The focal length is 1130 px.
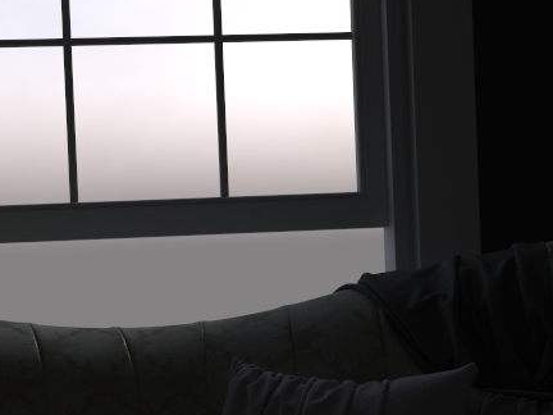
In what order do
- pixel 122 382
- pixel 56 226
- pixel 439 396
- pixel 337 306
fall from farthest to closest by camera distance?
1. pixel 56 226
2. pixel 337 306
3. pixel 122 382
4. pixel 439 396

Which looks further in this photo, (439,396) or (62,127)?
(62,127)

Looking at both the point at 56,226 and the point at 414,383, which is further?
the point at 56,226

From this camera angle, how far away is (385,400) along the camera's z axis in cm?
230

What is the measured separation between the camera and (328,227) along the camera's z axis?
129 inches

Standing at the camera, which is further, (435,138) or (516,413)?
(435,138)

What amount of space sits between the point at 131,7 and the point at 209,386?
1.19 meters

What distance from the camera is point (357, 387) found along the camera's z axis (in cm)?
238

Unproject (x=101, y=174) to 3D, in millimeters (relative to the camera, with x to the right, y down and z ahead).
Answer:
(-490, -93, 3170)

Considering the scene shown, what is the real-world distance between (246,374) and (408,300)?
469 mm

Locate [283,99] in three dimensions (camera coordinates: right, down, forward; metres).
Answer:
(0.02, -0.31, 3.29)

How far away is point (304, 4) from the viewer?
3.32 meters

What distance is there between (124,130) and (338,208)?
648 mm

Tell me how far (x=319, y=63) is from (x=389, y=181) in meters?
0.39

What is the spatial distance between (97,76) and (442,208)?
1.04 m

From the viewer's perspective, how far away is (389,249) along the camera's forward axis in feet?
10.8

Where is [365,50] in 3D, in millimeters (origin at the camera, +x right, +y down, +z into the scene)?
(249, -445, 3320)

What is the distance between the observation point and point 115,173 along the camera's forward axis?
10.4ft

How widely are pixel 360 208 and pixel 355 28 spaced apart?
51cm

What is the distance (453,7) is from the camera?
329cm

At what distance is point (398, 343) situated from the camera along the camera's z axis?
2631 mm

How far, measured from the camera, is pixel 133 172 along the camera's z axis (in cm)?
319

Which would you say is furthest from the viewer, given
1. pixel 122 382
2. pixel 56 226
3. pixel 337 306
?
pixel 56 226
